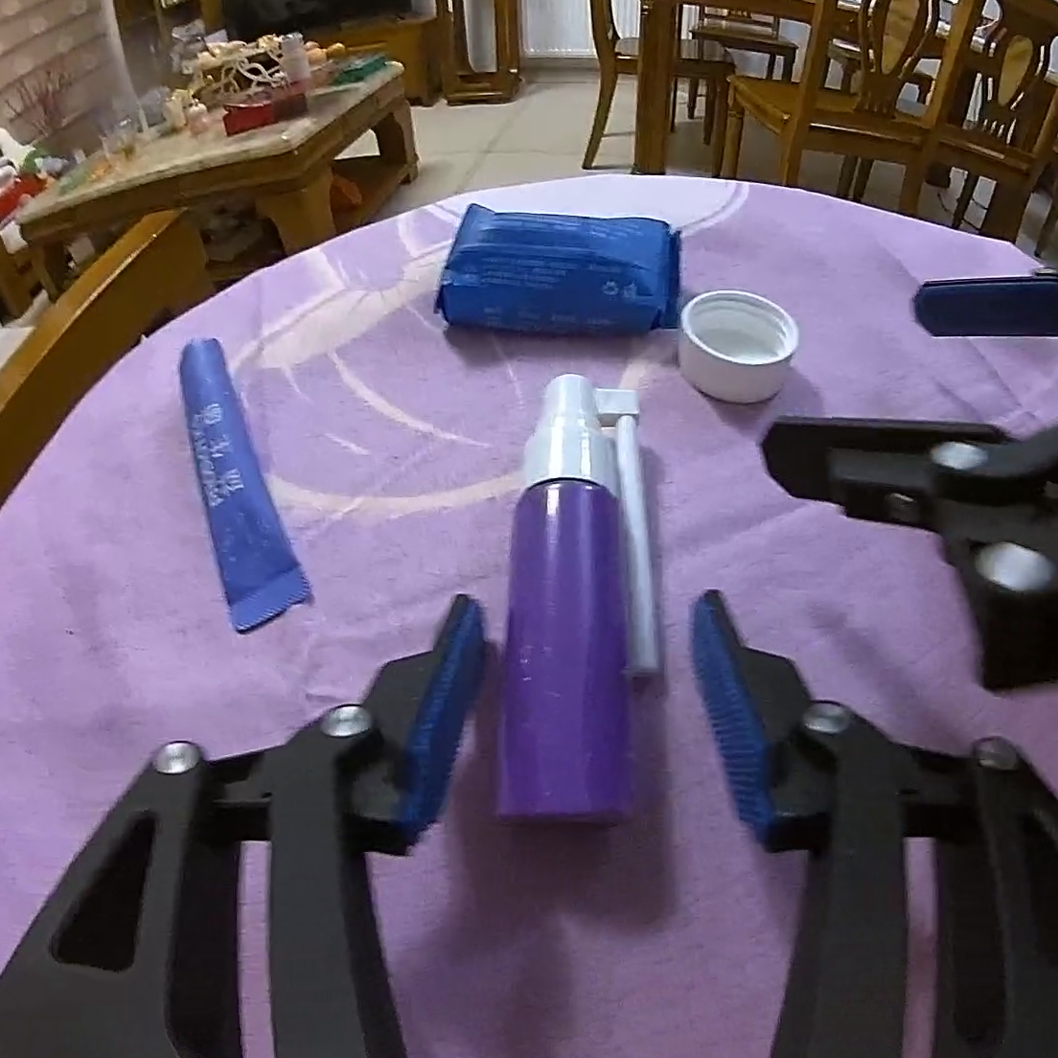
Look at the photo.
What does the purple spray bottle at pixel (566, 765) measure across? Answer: About 0.026 metres.
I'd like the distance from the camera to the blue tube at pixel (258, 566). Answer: About 0.143 metres.
